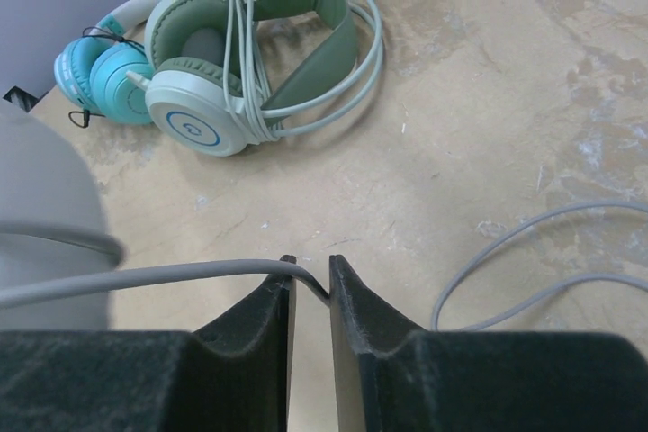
Q1. tool tip to the mint-green headset near 212,103, distance please
I need it in inches.
A1. Roughly 8.7 inches

Q2. How far do I shift left or right to line up with the ear cushion near 117,94? I need it in inches.
A2. Left by 8.0 inches

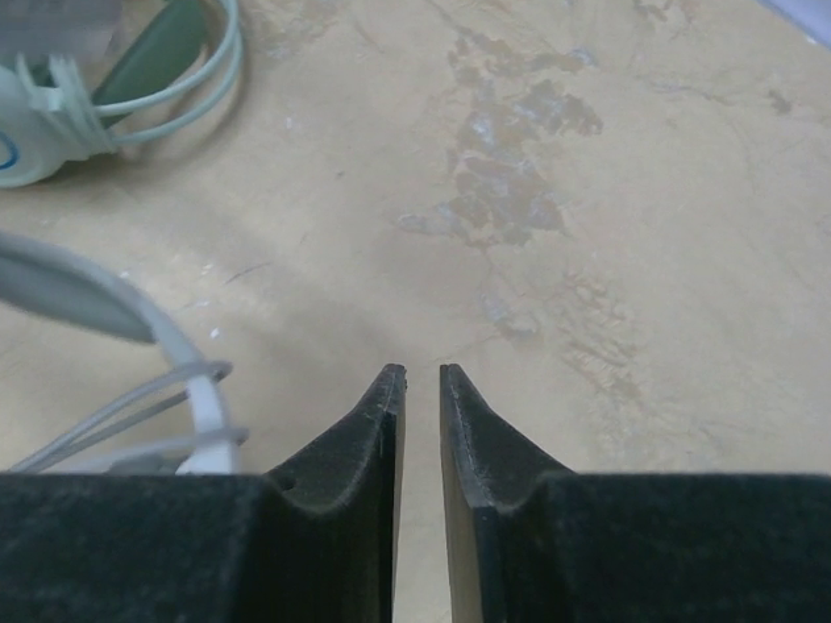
Q3. tool tip to the white-and-grey headset, distance please
I need it in inches.
A3. Roughly 12.1 inches

Q4. How far do I shift left or right to line up with the ear cushion near 12,152? I need it in inches.
A4. Left by 9.6 inches

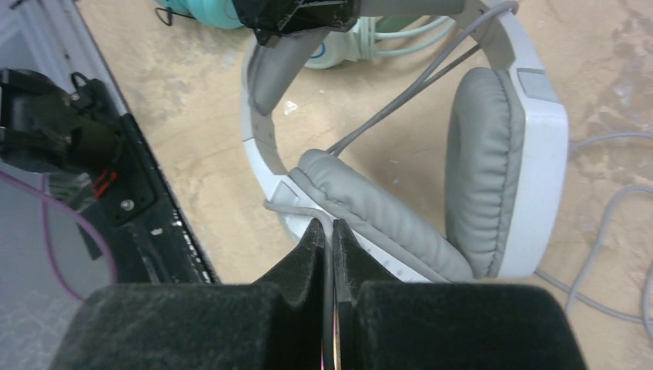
Q5. tool tip to the white-and-grey headset near 509,130, distance please
I need it in inches.
A5. Roughly 3.8 inches

Q6. How far do I shift left or right to line up with the grey ear cup near 486,125? I need it in inches.
A6. Right by 3.0 inches

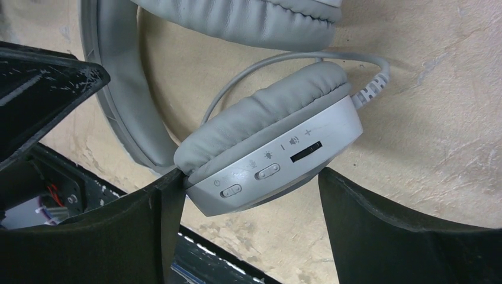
Q7. tool tip to the padded ear cup near 269,112, distance please
I need it in inches.
A7. Roughly 1.8 inches

Q8. How far do I shift left or right to line up with the pale mint headset? I need it in inches.
A8. Right by 0.6 inches

